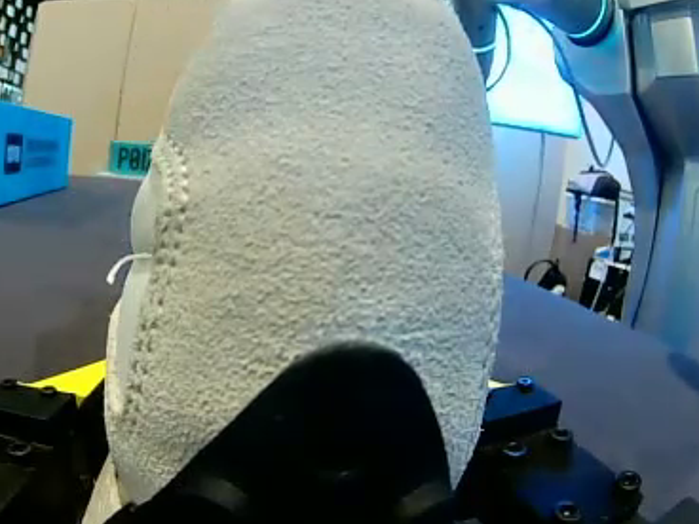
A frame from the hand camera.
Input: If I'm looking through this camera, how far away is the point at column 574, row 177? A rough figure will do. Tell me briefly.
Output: 9 feet.
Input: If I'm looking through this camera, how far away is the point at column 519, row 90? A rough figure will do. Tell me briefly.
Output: 6 feet.
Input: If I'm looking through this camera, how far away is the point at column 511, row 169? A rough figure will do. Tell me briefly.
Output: 8 feet.
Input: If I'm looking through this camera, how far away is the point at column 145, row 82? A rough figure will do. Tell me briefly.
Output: 7 feet.
